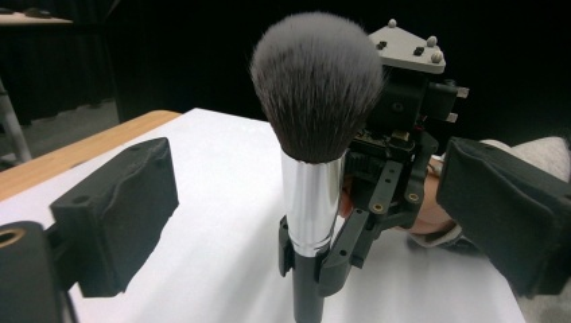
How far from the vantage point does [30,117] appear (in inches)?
76.29

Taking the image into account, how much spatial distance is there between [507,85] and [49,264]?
2.825ft

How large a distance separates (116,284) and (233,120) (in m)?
0.528

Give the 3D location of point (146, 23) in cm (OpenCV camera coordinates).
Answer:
(-56.0, -55.6, 116.6)

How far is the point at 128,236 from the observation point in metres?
0.074

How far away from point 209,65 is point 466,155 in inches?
44.21

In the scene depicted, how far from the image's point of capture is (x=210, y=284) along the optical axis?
0.242m

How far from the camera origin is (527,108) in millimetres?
675

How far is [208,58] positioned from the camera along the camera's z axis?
1080 millimetres

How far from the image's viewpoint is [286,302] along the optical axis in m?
0.234

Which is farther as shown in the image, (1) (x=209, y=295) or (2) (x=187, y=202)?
(2) (x=187, y=202)

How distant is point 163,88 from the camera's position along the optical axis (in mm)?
1251

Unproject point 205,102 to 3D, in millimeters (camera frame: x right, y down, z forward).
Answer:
(-320, -235, 1167)

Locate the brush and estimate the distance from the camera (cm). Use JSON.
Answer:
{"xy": [317, 86], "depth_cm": 6.4}

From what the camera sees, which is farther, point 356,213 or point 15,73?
point 15,73

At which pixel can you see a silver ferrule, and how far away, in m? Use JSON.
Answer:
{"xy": [310, 202], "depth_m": 0.094}

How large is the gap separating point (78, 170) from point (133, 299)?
0.232 metres

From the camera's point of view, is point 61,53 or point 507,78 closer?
point 507,78

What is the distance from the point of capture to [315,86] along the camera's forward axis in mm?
64
